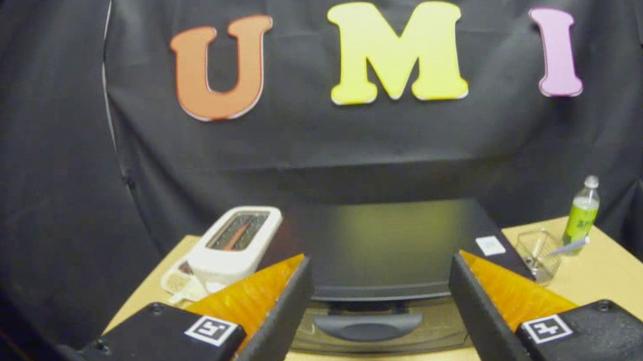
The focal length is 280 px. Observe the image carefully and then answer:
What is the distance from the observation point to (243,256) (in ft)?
1.256

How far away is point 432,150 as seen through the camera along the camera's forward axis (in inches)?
25.98

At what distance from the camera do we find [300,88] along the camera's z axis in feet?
2.163

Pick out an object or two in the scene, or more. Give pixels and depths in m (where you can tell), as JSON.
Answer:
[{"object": "table", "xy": [630, 288]}, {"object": "toaster oven", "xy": [384, 251], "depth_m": 0.332}, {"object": "bottle", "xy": [583, 209], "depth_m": 0.370}]

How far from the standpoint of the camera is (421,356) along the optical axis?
0.291m

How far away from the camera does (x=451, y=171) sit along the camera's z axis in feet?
2.187

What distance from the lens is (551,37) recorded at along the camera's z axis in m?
0.485

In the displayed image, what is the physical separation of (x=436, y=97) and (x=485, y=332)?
0.660 meters

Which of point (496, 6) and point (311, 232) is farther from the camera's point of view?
point (496, 6)

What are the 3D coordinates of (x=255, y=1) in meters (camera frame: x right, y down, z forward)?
(-0.215, -0.536, 0.598)

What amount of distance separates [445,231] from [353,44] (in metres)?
0.543

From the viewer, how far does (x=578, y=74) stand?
1.651 ft

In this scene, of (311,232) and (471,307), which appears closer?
(471,307)

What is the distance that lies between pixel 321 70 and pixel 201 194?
0.512 meters

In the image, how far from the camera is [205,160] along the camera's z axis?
2.418ft

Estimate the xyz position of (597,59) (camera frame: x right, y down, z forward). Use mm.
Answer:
(838, -418, 466)

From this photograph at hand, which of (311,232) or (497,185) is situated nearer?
(311,232)

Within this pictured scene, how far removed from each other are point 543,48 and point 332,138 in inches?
26.15
